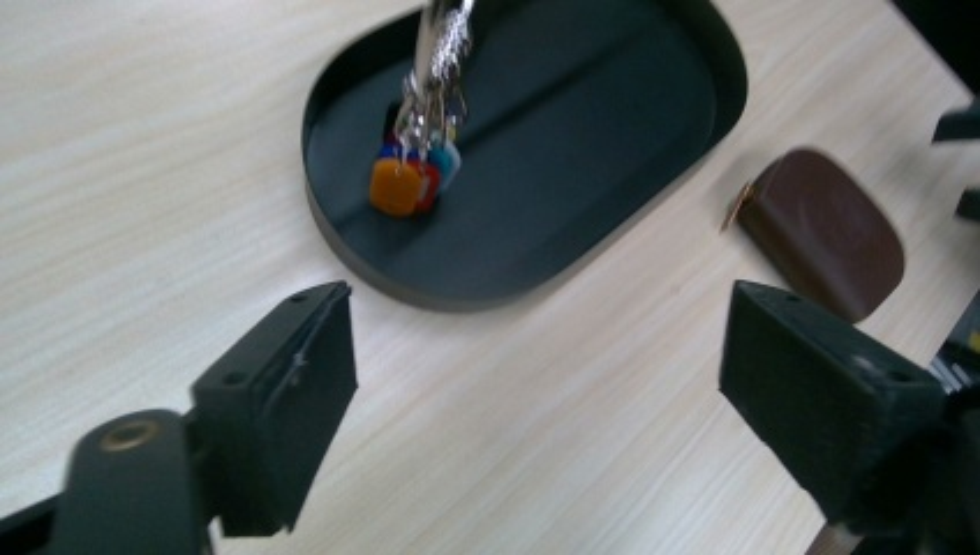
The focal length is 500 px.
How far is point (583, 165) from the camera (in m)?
0.297
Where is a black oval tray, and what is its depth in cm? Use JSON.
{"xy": [604, 82], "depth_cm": 32.0}
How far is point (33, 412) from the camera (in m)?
0.190
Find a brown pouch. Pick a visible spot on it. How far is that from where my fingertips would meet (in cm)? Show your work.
Where the fingertips would meet: at (533, 311), depth ≈ 11.4 cm
Brown pouch: at (821, 232), depth ≈ 29.9 cm
Forward = object depth − fingertip depth = 29.9 − 11.4 = 18.5 cm
Right of the fingertips ≈ 18.9 cm
Down from the fingertips ≈ -3.5 cm
Total distance = √(forward² + right² + down²) = √(18.5² + 18.9² + (-3.5)²) = 26.7 cm
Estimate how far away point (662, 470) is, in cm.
25.7
